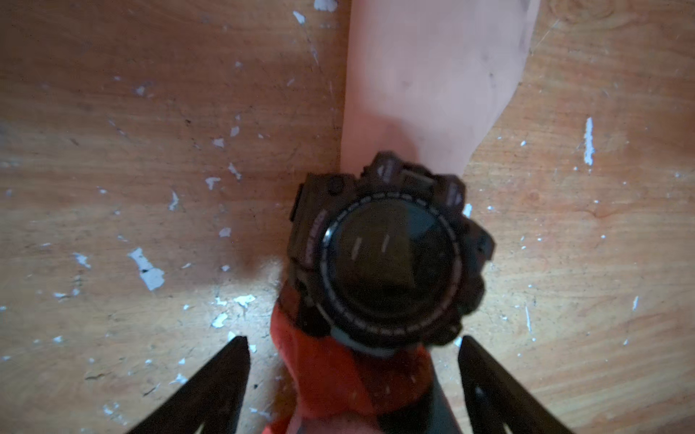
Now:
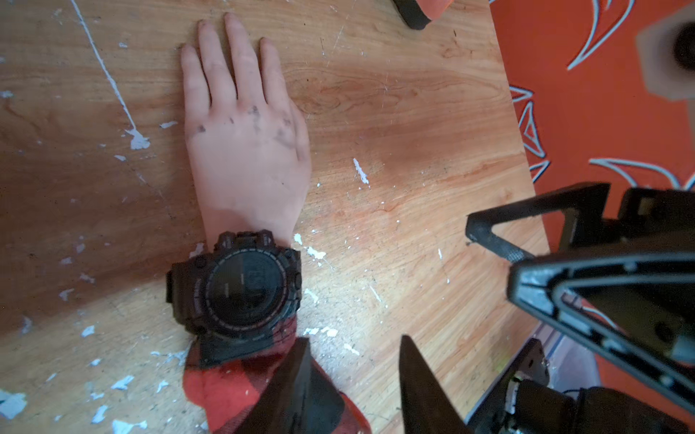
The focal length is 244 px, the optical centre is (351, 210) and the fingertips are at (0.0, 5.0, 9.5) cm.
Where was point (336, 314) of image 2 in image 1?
[471, 323]
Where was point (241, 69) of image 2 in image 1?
out of view
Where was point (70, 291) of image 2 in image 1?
[217, 180]
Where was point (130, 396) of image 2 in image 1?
[247, 316]
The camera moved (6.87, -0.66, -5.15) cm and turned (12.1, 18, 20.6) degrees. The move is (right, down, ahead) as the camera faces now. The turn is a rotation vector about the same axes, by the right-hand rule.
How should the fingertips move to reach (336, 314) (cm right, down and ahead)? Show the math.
In image 1: (471, 323)
Lens distortion: small
With the camera's turn undone = (471, 323) rotated by (-12.1, -18, -20.6) degrees = (434, 335)
Parallax in x = 434 − 336 = 98 px
Pixels from centre = 434 − 351 = 83 px
Depth = (focal length × move right − pixels from centre × move ahead) ÷ parallax = (244 × 6.87 − 83 × (-5.15)) ÷ 98 = (1676.28 − (-427.45)) ÷ 98 = 2103.73 ÷ 98 = 21.5 cm
Right of the camera ≈ -1.4 cm
Down from the camera ≈ 8.7 cm
Offset = (right, down, depth) − fingertips = (-1.4, 8.7, 21.5) − (0.0, 5.0, 9.5) = (-1.4, 3.7, 12.0) cm
If I closed now, would that point be between the fingertips? no
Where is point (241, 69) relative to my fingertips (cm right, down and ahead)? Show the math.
In image 1: out of view, so can't triangulate
Depth ≈ 18.0 cm
Right of the camera ≈ -8.1 cm
Down from the camera ≈ -9.8 cm
Offset = (right, down, depth) − fingertips = (-8.1, -9.8, 18.0) − (0.0, 5.0, 9.5) = (-8.1, -14.8, 8.5) cm
If I closed now, would that point be between the fingertips? no
